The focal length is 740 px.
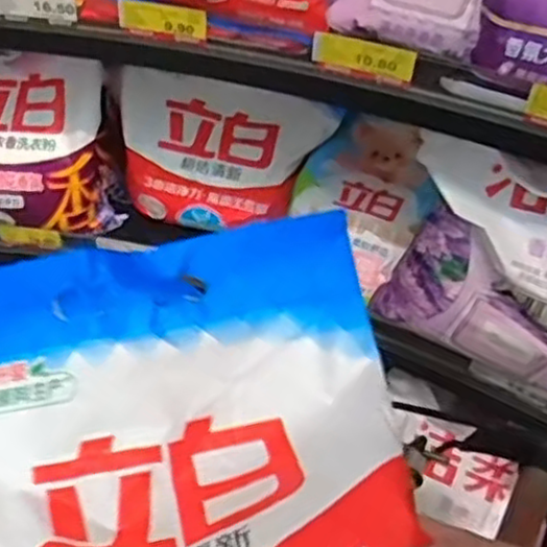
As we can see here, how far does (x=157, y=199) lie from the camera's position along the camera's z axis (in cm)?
104.2

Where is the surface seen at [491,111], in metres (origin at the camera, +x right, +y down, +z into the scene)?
(0.195, -0.148, 0.685)

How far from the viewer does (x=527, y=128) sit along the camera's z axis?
0.68 m

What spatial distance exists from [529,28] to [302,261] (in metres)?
0.32

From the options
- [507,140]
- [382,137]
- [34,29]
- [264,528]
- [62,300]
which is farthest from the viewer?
[382,137]

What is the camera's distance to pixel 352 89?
2.332 ft

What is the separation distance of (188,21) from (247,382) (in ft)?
1.38

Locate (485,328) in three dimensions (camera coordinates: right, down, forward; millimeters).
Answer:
(229, 57, 853)

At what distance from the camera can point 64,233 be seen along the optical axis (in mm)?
1020

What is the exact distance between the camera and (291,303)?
0.48 metres

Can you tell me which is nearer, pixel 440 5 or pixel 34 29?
pixel 440 5

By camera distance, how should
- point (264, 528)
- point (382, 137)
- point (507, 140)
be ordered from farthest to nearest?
1. point (382, 137)
2. point (507, 140)
3. point (264, 528)

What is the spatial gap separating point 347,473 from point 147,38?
0.52 m

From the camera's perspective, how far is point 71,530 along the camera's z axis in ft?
1.37

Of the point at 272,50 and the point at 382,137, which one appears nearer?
the point at 272,50

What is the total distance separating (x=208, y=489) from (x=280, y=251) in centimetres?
15.5

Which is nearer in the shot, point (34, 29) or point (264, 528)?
point (264, 528)

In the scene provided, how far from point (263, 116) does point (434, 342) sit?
35.1cm

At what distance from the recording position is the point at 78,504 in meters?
0.42

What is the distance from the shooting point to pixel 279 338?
1.559ft

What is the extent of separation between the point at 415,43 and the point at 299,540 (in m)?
0.50

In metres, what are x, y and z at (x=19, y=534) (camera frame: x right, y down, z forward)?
(-0.141, 0.144, 0.410)

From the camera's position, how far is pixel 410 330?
912 millimetres
